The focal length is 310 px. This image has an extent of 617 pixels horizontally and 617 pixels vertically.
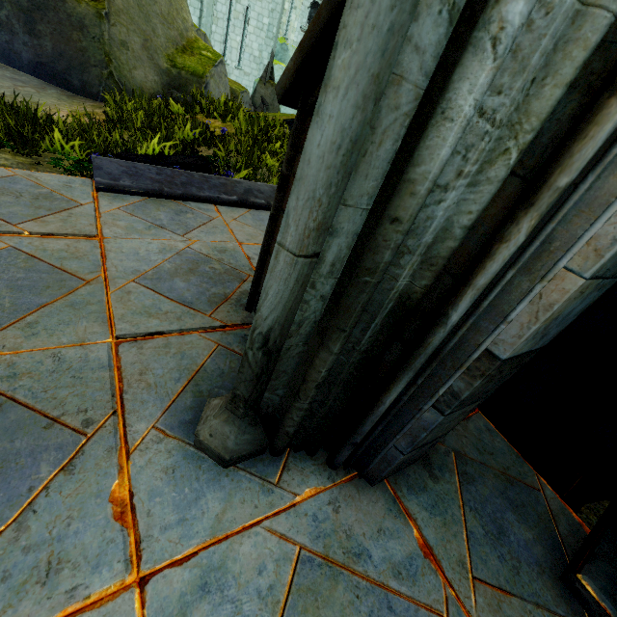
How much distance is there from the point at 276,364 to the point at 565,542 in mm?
1873

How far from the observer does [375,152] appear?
765mm

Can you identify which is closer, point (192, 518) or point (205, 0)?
point (192, 518)

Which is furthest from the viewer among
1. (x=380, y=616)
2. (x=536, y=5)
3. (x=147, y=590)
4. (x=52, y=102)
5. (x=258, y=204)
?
(x=52, y=102)

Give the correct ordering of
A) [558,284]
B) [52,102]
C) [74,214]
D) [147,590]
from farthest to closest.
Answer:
[52,102]
[74,214]
[147,590]
[558,284]

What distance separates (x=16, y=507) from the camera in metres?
1.08

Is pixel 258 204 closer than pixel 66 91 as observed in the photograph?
Yes

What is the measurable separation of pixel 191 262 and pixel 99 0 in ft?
26.5

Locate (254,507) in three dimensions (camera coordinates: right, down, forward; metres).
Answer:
(-0.23, 0.85, 1.31)

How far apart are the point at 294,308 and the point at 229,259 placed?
183 cm

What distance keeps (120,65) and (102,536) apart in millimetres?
8866

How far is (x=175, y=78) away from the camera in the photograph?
7965 mm

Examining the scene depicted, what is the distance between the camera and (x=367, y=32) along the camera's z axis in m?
0.59

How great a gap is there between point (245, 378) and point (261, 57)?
24.8 meters

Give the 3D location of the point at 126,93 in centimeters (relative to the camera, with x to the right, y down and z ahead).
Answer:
(-372, -439, 632)

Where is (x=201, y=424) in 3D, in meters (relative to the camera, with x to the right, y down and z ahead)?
(-0.48, 0.52, 1.39)

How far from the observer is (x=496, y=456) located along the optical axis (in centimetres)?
195

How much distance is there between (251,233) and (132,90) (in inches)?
220

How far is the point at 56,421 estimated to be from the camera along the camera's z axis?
132 centimetres

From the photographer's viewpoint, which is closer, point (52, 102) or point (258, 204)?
point (258, 204)

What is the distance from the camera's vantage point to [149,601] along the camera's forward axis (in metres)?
1.01

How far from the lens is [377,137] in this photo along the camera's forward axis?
0.74m

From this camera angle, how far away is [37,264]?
1.95m
